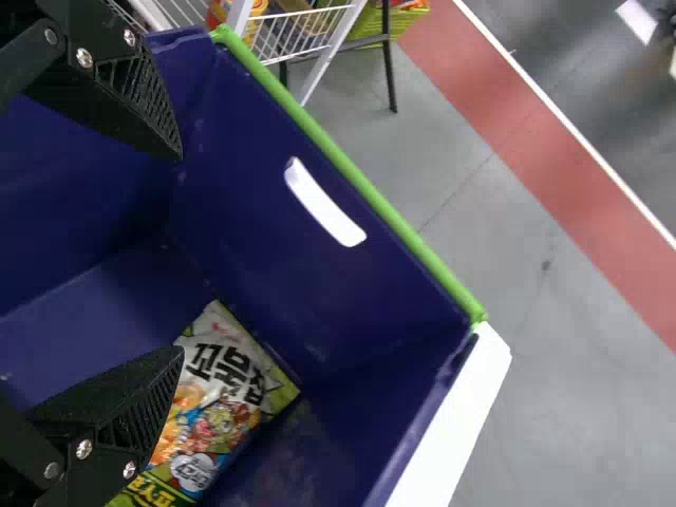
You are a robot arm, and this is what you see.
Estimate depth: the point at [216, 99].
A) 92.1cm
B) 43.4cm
B) 43.4cm
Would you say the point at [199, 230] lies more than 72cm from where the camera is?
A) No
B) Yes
A) No
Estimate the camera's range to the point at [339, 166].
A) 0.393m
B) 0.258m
A) 0.393m
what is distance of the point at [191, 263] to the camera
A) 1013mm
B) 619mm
B) 619mm
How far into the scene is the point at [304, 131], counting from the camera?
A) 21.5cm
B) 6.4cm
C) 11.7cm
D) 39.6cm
D) 39.6cm
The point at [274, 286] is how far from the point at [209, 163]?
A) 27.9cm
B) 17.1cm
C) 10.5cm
B) 17.1cm
